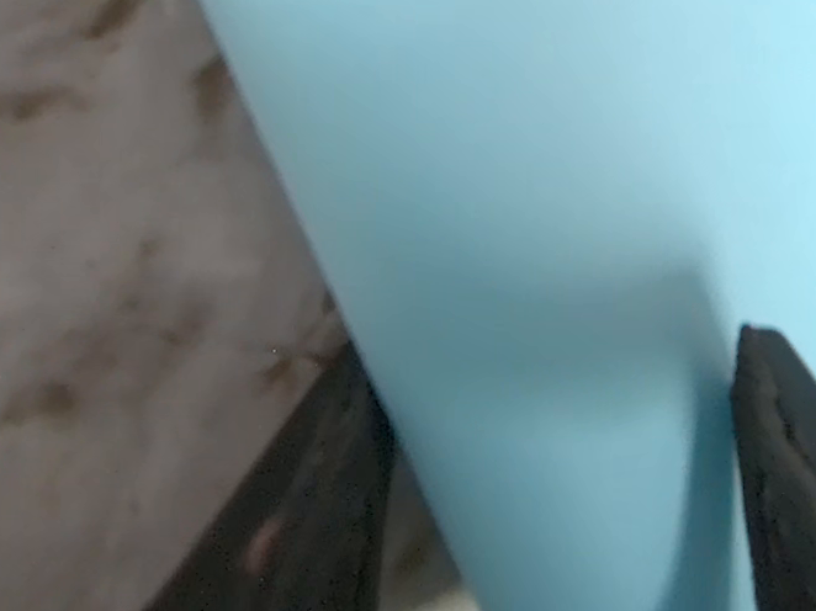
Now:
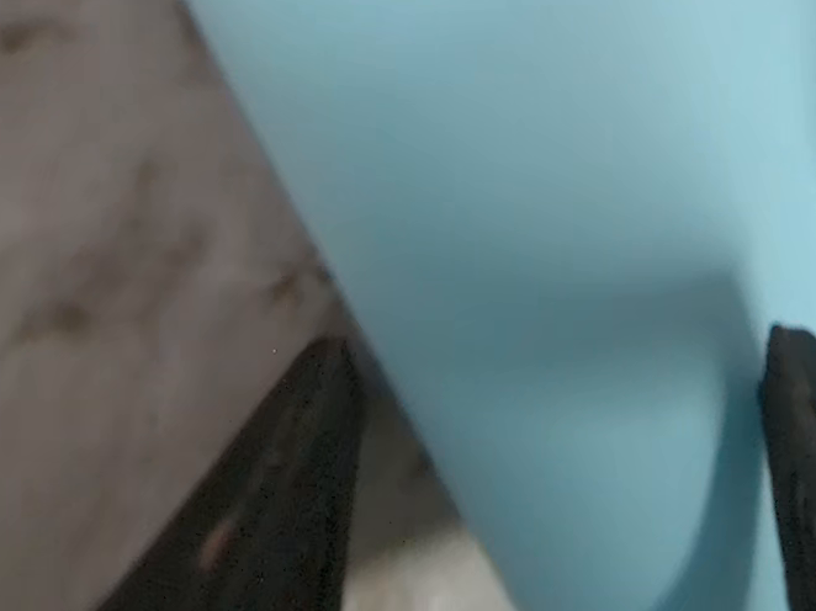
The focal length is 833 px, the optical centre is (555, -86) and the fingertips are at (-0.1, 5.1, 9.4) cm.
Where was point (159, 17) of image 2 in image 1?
[175, 89]
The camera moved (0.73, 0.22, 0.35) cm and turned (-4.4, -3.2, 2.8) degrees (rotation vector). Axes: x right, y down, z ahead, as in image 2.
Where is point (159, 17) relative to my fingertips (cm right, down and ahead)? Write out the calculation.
Same point in image 1: (175, 89)
Lens distortion: small
Without the rotation = (175, 89) rotated by (4.4, 3.2, -2.8) degrees = (242, 36)
Disparity in x = 242 − 159 = 83 px
Pixels from centre = 242 − 555 = -313 px
Depth = (focal length × move right − pixels from centre × move ahead) / disparity = (833 × 0.73 − (-313) × 0.35) / 83 = (608.09 − (-109.55)) / 83 = 717.64 / 83 = 8.6 cm
Right of the camera = (x − centre x) × depth / focal length = (159 − 555) × 8.6 / 833 = -4.1 cm
Down from the camera = (y − centre y) × depth / focal length = (17 − (-86)) × 8.6 / 833 = 1.1 cm
From the fingertips = (right, down, depth) − fingertips = (-4.1, 1.1, 8.6) − (-0.1, 5.1, 9.4) = (-4.0, -4.0, -0.8) cm
If I closed now, would that point be between the fingertips? no
